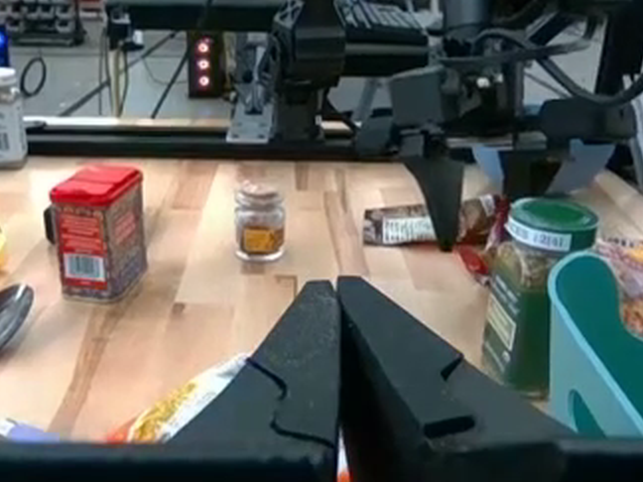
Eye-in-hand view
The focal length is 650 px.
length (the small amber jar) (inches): 2.5
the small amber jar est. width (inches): 1.6
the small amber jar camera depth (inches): 19.9
